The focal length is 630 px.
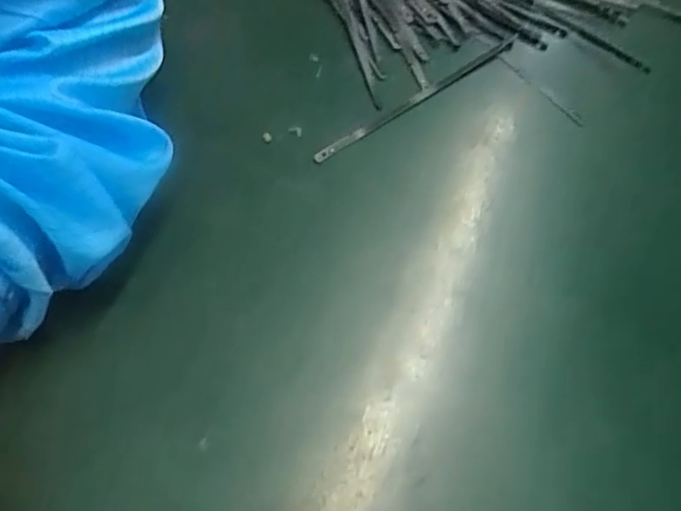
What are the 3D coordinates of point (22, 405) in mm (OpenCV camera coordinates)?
(-138, 65, 264)

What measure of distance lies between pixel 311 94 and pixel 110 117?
116 mm

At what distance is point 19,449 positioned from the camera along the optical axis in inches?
10.59

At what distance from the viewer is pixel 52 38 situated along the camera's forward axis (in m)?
0.218

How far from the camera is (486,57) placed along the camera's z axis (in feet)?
1.073

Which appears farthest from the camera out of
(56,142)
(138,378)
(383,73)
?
(383,73)

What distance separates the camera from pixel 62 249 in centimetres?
20.9

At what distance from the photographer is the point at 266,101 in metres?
0.308

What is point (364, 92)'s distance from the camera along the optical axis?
12.45 inches

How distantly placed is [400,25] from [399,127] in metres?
0.065

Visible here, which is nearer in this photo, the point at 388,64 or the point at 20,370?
the point at 20,370

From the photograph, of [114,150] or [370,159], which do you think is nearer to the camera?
[114,150]

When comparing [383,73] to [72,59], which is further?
[383,73]

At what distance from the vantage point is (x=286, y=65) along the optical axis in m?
0.321

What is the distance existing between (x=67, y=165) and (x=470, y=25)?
8.84 inches

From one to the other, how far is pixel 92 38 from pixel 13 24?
28mm

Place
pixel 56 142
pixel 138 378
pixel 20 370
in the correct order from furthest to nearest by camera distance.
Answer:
pixel 138 378 > pixel 20 370 > pixel 56 142

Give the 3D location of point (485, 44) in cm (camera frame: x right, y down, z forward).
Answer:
(7.6, -11.1, 33.3)

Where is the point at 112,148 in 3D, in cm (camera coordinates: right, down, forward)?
(-8.4, -3.9, 22.4)

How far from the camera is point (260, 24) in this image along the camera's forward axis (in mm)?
335

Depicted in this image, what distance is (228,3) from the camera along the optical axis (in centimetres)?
34.2

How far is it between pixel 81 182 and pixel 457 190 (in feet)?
0.664

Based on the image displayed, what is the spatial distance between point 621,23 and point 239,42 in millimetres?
205
